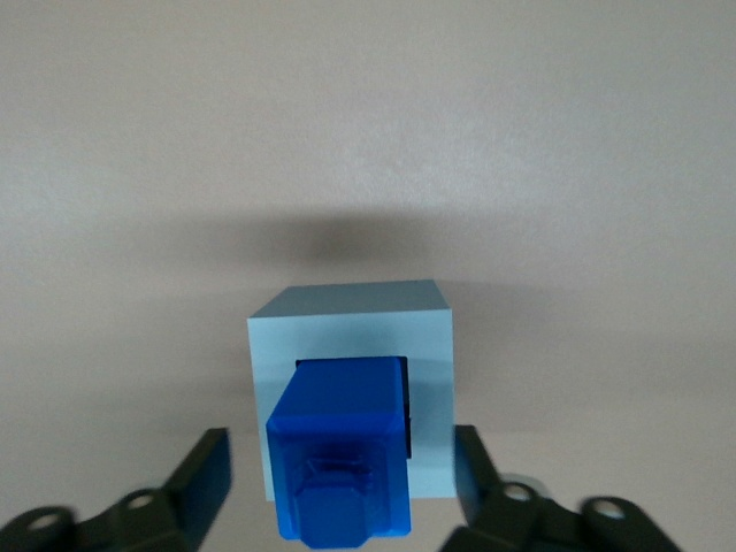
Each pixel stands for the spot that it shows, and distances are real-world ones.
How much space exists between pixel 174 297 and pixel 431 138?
18.6cm

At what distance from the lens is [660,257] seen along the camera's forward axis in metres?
0.264

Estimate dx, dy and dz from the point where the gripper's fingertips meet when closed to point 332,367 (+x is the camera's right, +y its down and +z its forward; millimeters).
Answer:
(-7, -15, 34)

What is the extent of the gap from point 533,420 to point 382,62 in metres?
0.238

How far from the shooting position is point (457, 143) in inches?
10.15

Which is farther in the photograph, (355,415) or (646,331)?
(646,331)

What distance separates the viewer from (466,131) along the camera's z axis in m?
0.257

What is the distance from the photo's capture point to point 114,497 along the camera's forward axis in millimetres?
302

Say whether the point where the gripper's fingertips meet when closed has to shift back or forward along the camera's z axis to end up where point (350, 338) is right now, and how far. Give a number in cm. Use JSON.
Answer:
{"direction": "forward", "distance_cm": 4.2}

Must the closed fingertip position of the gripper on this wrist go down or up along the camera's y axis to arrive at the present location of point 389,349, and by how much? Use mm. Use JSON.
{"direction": "up", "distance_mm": 21}

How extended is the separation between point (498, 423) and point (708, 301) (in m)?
0.148

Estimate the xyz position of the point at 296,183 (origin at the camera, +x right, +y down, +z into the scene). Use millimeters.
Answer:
(-46, -56, 265)

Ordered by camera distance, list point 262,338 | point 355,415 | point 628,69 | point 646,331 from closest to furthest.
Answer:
point 355,415 → point 262,338 → point 628,69 → point 646,331

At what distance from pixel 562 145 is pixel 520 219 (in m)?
0.048

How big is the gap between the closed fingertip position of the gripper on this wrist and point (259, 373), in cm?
6.3

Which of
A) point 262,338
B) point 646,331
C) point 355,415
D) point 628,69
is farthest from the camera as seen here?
point 646,331

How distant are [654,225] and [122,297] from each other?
33.0 cm

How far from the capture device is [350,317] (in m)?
0.196

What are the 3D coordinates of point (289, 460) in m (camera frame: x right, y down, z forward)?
(-0.027, 0.060, 0.144)

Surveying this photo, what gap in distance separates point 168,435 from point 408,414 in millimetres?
182

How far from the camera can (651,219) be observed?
0.261m

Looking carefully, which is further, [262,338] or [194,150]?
[194,150]

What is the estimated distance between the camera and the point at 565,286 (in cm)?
26.9

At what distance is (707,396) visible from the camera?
27.7 centimetres

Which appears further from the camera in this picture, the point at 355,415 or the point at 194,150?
the point at 194,150

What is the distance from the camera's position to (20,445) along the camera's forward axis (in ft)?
0.979

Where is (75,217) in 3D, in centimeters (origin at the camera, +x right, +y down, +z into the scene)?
(-18.5, -3.7, 27.2)
